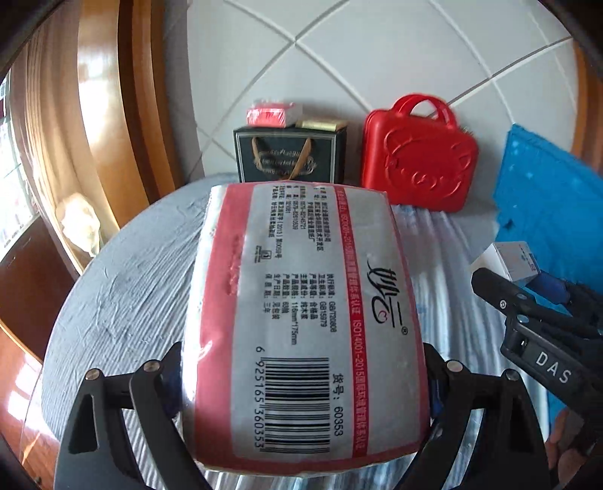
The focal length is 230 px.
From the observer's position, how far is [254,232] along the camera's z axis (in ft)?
0.284

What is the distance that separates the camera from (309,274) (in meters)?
0.079

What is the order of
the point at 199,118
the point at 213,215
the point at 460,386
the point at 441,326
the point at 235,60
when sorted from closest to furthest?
the point at 460,386 < the point at 213,215 < the point at 441,326 < the point at 235,60 < the point at 199,118

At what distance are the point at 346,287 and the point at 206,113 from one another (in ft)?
2.498

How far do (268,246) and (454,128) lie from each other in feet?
1.810

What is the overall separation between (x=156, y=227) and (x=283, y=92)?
1.623ft

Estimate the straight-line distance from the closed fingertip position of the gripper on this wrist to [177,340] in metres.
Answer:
0.244

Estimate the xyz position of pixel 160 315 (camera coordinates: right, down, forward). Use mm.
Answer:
(-221, 96, 307)

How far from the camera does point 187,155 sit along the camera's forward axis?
697 mm

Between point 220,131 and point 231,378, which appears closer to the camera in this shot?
point 231,378

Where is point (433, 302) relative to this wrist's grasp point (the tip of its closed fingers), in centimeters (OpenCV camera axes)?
(21.0, 4.2, 19.0)

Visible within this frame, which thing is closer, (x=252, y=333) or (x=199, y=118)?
(x=252, y=333)

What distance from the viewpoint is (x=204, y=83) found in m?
0.524

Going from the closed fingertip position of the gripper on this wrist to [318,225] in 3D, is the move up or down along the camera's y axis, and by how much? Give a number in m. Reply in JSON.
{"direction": "up", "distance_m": 0.046}

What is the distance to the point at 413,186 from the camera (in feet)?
1.574

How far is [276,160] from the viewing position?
0.525 metres

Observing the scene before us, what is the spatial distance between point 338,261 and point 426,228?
0.477m

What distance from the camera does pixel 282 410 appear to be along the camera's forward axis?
5.8 centimetres

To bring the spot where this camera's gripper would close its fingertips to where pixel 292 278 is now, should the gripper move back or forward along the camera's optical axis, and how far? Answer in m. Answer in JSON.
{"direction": "back", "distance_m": 0.052}

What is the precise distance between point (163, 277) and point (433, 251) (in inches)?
20.43

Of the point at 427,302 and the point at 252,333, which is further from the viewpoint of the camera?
the point at 427,302

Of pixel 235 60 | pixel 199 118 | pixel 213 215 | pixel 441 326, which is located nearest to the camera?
pixel 213 215

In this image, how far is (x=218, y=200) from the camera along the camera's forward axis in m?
0.093

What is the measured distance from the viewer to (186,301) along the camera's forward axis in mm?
329

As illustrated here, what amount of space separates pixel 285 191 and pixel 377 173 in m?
0.453

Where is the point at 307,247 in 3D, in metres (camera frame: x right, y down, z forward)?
(0.002, -0.002, 0.084)

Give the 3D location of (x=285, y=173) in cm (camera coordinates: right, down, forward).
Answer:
(-3.9, -19.6, 54.2)
